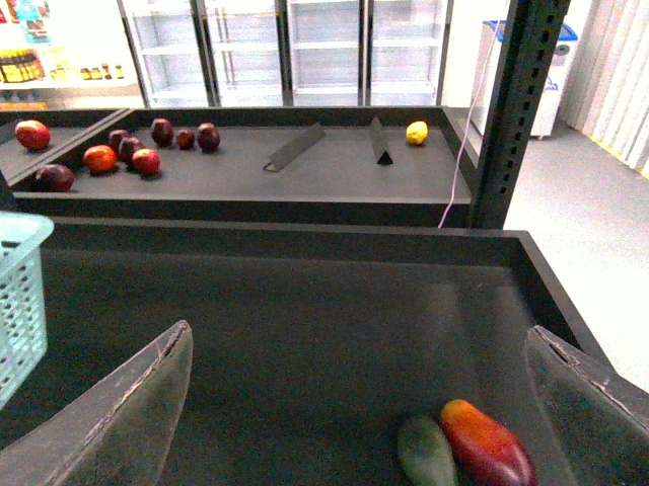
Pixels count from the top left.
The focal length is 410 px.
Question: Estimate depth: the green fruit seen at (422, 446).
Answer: 44.0 centimetres

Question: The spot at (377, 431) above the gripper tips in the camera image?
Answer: No

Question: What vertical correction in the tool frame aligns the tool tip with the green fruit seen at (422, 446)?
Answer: Down 33.9 centimetres

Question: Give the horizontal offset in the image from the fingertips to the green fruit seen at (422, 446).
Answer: Right 9.8 centimetres

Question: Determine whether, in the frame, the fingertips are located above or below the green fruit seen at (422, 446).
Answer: Above

